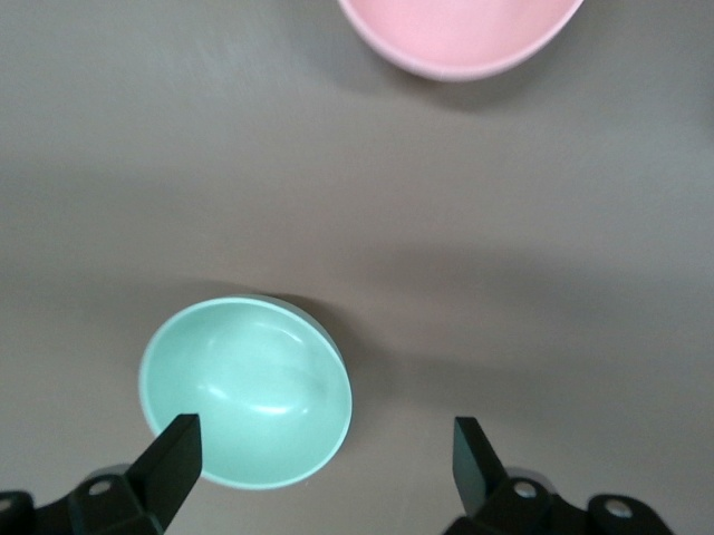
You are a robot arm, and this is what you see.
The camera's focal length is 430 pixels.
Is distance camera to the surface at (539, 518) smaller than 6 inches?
yes

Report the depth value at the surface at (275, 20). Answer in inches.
about 10.5 inches

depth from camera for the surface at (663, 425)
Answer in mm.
about 317 millimetres

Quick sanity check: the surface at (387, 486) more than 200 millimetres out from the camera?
yes

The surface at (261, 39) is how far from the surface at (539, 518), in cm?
about 28.4 centimetres

